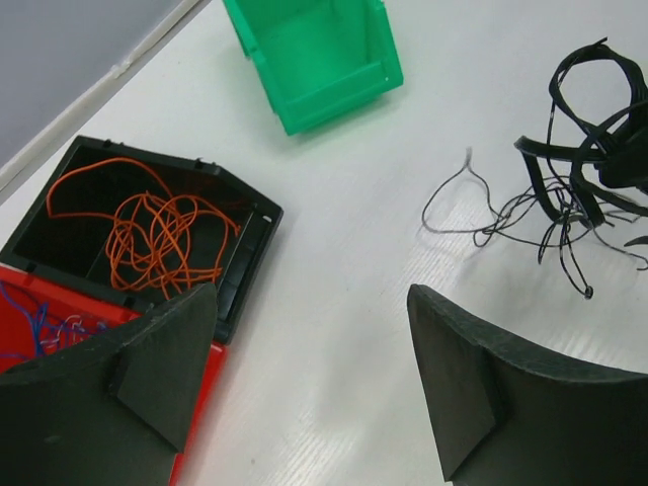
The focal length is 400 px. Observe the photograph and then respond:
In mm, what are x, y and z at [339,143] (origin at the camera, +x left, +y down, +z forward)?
(-12, -101, 380)

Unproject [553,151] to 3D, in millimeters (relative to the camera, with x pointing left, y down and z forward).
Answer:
(-106, -46, 184)

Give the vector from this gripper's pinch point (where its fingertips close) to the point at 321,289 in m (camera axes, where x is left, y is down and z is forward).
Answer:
(-0.001, 0.017, 0.181)

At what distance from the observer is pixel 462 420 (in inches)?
3.59

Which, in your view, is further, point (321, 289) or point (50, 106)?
point (50, 106)

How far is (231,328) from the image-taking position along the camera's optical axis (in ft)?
0.968

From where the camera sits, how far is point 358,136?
380mm

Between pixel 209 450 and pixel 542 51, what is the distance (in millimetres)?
466

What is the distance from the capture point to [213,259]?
1.146 ft

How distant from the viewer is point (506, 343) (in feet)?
0.286

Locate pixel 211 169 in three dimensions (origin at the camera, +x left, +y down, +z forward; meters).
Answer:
(0.087, -0.059, 0.297)

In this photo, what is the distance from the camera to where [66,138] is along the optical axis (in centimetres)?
45.2

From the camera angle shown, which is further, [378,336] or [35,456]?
[378,336]

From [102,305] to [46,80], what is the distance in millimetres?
318

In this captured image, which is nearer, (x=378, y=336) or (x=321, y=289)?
(x=378, y=336)

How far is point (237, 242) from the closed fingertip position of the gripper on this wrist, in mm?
171

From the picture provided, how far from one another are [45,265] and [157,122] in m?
0.207

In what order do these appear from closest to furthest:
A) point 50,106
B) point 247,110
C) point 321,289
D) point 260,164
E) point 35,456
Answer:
point 35,456
point 321,289
point 260,164
point 247,110
point 50,106

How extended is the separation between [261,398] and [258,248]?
11.7 cm

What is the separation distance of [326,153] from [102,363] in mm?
325

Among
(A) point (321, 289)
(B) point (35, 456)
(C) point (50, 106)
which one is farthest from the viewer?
(C) point (50, 106)

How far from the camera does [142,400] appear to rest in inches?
3.53

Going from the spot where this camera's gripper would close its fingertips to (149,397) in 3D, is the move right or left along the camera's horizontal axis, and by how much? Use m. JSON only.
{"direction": "left", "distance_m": 0.036}

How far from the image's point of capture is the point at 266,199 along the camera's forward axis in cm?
32.2

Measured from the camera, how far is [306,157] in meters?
0.380

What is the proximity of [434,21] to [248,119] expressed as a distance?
0.224 metres

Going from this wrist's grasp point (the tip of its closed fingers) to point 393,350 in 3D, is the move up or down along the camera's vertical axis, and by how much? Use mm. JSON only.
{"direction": "down", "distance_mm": 62}
